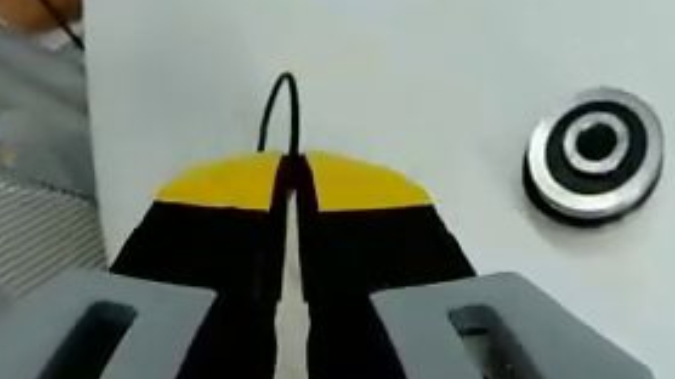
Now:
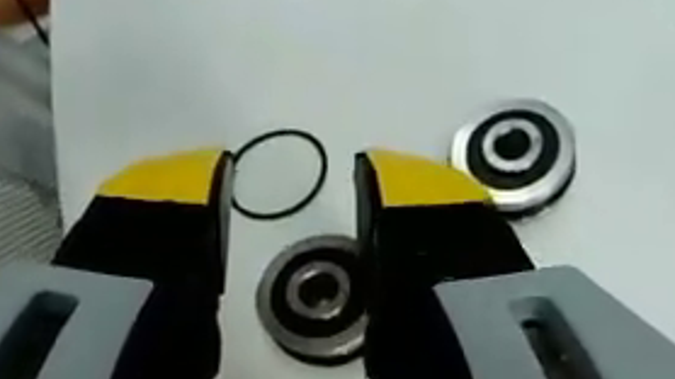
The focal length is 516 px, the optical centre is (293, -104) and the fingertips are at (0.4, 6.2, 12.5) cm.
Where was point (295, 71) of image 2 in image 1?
[344, 64]
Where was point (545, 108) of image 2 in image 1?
[629, 97]
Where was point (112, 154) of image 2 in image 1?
[160, 159]
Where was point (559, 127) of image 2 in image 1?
[646, 119]
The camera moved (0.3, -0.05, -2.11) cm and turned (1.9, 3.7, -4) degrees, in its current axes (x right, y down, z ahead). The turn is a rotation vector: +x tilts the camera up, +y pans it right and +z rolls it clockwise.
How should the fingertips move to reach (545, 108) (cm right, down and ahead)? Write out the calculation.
Same point in image 1: (629, 97)
Lens distortion: too large to triangulate
Estimated depth: about 14.8 cm
Right of the camera: about 8.4 cm
Down from the camera: about 7.1 cm
From the fingertips = (right, down, depth) - fingertips = (8.4, 7.1, 14.8) - (0.4, 6.2, 12.5) = (8.0, 0.9, 2.3) cm
Between the fingers? no
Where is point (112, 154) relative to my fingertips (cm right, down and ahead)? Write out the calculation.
Same point in image 1: (160, 159)
Lens distortion: too large to triangulate
Estimated depth: about 21.8 cm
Right of the camera: about -8.8 cm
Down from the camera: about 12.5 cm
From the fingertips = (right, down, depth) - fingertips = (-8.8, 12.5, 21.8) - (0.4, 6.2, 12.5) = (-9.2, 6.3, 9.3) cm
Between the fingers? no
